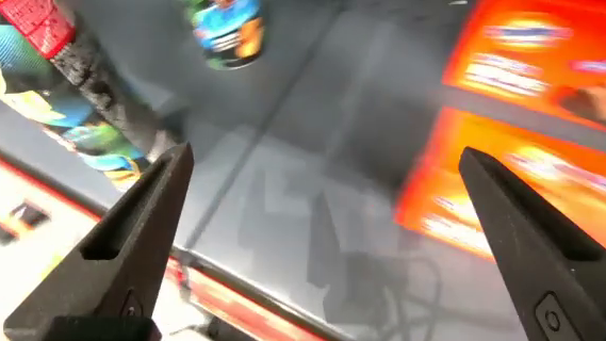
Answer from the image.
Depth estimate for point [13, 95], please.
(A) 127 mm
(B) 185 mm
(B)
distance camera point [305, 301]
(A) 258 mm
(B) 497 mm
(A)
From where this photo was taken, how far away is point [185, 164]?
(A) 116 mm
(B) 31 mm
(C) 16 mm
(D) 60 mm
(A)
